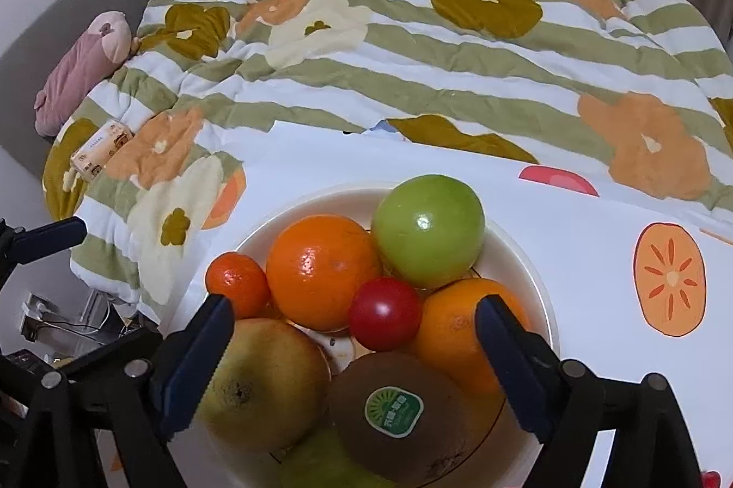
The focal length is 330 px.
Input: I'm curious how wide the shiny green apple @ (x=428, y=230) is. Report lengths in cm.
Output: 5.1 cm
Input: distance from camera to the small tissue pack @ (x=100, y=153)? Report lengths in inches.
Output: 22.5 in
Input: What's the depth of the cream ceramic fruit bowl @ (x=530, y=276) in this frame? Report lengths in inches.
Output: 5.8 in
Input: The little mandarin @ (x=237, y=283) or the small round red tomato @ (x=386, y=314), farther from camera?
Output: The little mandarin
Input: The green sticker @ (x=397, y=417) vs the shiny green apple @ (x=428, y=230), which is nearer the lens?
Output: The green sticker
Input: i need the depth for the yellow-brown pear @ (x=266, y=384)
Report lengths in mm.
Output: 123 mm
